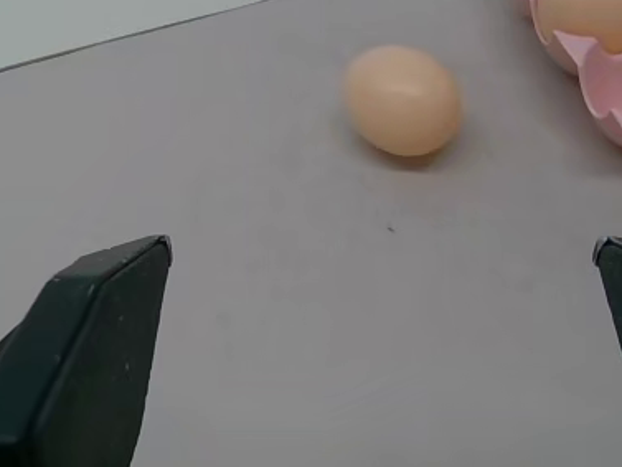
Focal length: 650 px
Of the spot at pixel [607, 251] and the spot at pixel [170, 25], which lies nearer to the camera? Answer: the spot at pixel [607, 251]
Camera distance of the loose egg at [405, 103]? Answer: roughly 0.229 m
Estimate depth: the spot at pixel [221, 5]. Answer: roughly 0.333 m
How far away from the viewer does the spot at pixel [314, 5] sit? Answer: roughly 0.325 m
